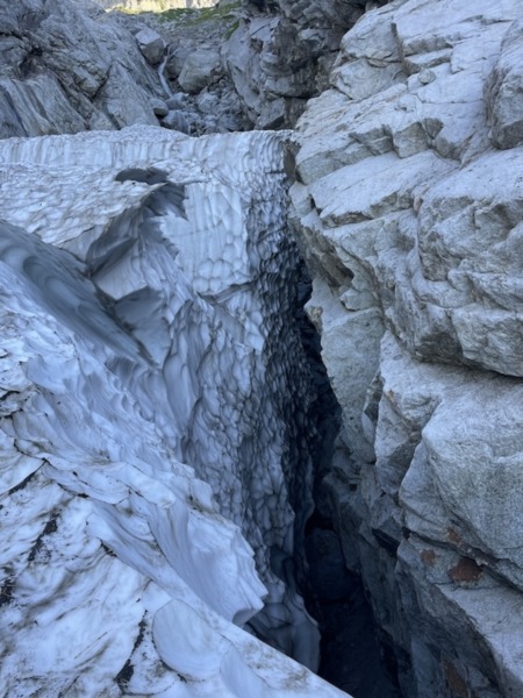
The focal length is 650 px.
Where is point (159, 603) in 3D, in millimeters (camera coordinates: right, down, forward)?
(-313, 781, 1992)

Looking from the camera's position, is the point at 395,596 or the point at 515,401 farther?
the point at 395,596

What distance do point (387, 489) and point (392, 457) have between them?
40cm

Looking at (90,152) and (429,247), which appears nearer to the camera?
(429,247)

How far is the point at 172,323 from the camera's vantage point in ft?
17.9

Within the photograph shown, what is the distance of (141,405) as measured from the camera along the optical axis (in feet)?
14.6

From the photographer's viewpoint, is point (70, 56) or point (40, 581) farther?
point (70, 56)

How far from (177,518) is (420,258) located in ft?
7.14

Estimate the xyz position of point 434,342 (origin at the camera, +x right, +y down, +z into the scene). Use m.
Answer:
(1.01, -0.04, 3.79)

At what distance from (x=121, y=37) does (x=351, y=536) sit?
1763cm

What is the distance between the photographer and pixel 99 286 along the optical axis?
5.12 m

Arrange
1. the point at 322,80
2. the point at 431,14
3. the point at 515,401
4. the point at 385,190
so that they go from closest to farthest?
1. the point at 515,401
2. the point at 385,190
3. the point at 431,14
4. the point at 322,80

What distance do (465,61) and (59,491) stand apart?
5.23 m

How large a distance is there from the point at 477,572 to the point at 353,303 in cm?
237

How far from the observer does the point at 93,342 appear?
4.43 metres

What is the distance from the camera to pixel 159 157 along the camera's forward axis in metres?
8.04

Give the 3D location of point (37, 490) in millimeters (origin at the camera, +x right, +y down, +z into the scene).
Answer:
(-803, 507, 2326)

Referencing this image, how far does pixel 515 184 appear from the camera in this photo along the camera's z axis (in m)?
3.38

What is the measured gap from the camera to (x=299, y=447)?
27.1 ft

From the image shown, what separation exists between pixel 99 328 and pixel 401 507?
255 centimetres

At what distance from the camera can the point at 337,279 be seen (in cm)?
575

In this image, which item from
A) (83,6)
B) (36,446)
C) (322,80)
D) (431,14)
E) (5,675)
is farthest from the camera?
(83,6)

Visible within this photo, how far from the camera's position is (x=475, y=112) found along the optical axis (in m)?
4.86
